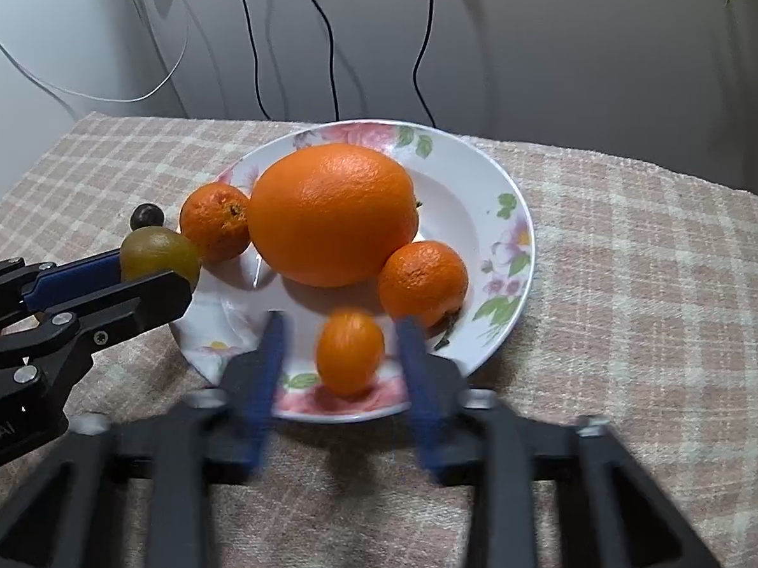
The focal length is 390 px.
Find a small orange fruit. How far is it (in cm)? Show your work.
Position in the image: (424, 281)
Endpoints: (384, 307), (460, 259)
Size in the image = √((460 − 384)² + (307 − 259)²) = 90 px
Actual size ≈ 3.5 cm
Depth = focal length × actual size / size in the image = 390 × 3.5 / 90 = 15.2 cm
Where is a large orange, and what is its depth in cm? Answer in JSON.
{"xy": [328, 213], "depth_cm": 15.2}
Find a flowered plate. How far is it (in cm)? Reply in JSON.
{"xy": [474, 207], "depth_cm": 19.0}
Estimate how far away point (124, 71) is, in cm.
50.7
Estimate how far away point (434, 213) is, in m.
0.203
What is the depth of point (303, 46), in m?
0.460
